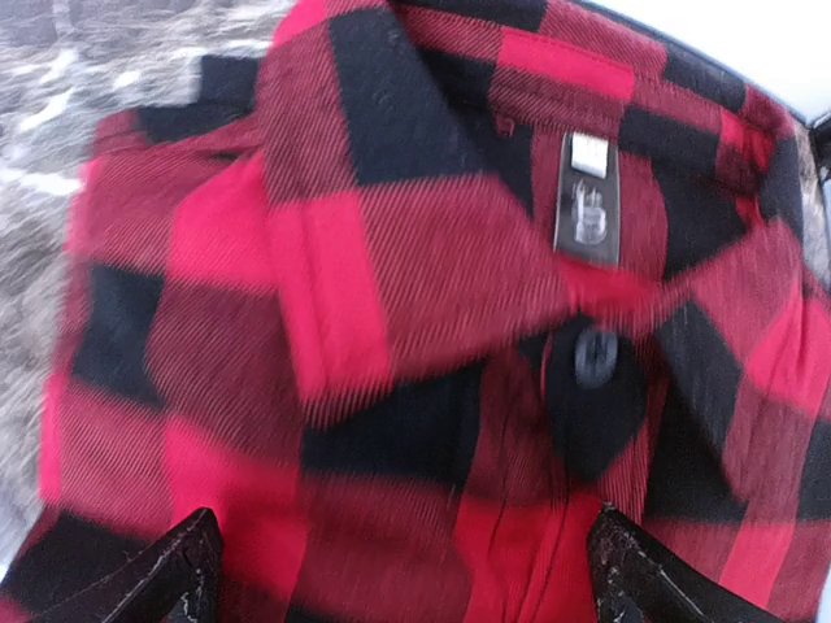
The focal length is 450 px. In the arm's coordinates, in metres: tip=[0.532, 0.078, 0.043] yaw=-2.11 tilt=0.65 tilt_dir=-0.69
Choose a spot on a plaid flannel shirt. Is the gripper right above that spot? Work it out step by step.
Plaid flannel shirt: pixel (388, 258)
Where the gripper would land: (405, 538)
Gap right in the picture ≈ -0.006 m
Gap up in the picture ≈ 0.058 m
Picture right, in the arm's axes = (cos(yaw), sin(yaw)) = (cos(-2.11), sin(-2.11)) = (-0.513, -0.858)
Picture up, in the arm's axes = (-sin(yaw), cos(yaw)) = (0.858, -0.513)
Move = gap right · picture right + gap up · picture up = -0.006 · (-0.513, -0.858) + 0.058 · (0.858, -0.513) = (0.053, -0.025) m
New position = tip + move = (0.532, 0.078) + (0.053, -0.025) = (0.585, 0.053) m
Distance to move = √(0.053² + (-0.025)²) = 0.059 m
Lined up (within 0.02 m)? 0.059 ≥ 0.02, so no
